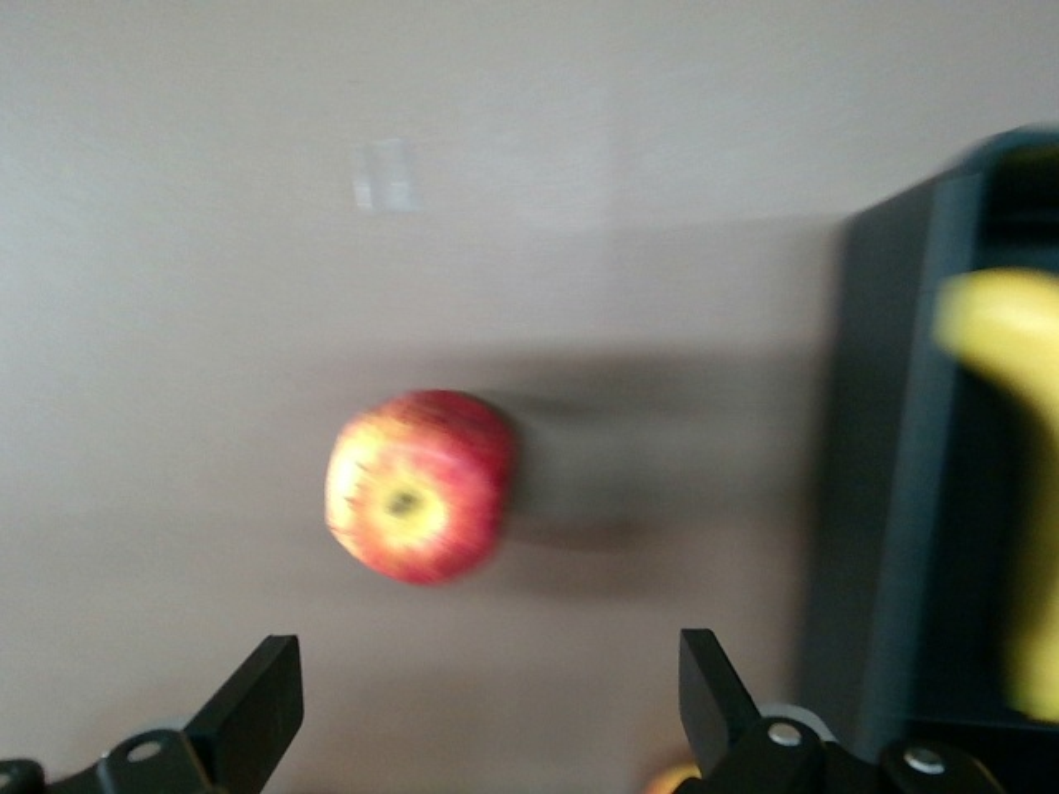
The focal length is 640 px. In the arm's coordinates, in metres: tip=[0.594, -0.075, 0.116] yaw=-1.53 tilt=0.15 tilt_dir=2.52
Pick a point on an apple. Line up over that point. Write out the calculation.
Apple: pixel (421, 467)
Going straight down, the gripper lands at: (536, 488)
Offset right in the image ≈ -0.034 m
Offset up in the image ≈ 0.028 m
Image right, in the arm's axes = (cos(yaw), sin(yaw)) = (cos(-1.53), sin(-1.53)) = (0.041, -0.999)
Image up, in the arm's axes = (-sin(yaw), cos(yaw)) = (0.999, 0.041)
Move = offset right × image right + offset up × image up = -0.034 × (0.041, -0.999) + 0.028 × (0.999, 0.041) = (0.027, 0.035) m
Goal = tip + move = (0.594, -0.075) + (0.027, 0.035) = (0.621, -0.040) m
Distance to move = √(0.027² + 0.035²) = 0.044 m
Lined up already (within 0.02 m)? 0.044 ≥ 0.02, so no
